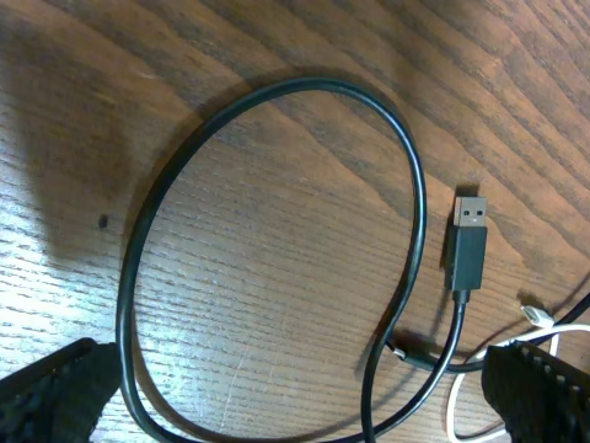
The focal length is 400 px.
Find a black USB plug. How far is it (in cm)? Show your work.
Position in the image: (465, 254)
Endpoints: (459, 299), (472, 197)
Size in the image = sqrt((472 - 459)^2 + (299 - 197)^2) = 103 px
True size: about 4.5 cm
Depth = focal length * true size / size in the image = 400 * 4.5 / 103 = 17.5 cm
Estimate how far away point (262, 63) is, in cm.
12.3
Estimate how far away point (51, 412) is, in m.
0.068
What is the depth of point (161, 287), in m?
0.137
